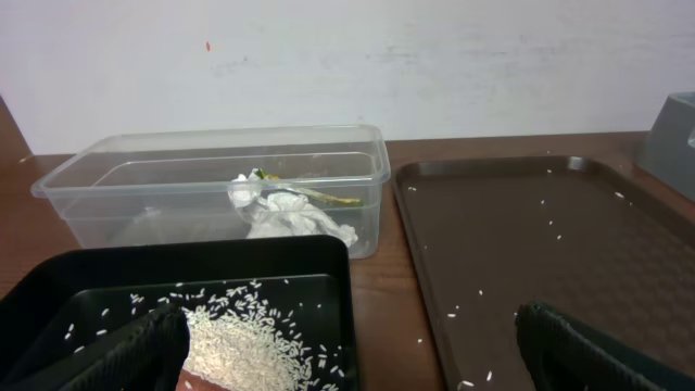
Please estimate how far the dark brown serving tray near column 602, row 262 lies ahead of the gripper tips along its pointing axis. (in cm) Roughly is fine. approx. 20 centimeters
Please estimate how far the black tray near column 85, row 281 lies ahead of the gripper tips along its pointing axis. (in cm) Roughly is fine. approx. 19 centimeters
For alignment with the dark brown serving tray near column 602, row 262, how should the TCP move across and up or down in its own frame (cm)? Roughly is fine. right: 24 centimeters / down: 13 centimeters
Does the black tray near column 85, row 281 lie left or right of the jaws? left
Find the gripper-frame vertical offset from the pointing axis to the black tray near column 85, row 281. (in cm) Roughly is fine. down: 14 centimeters
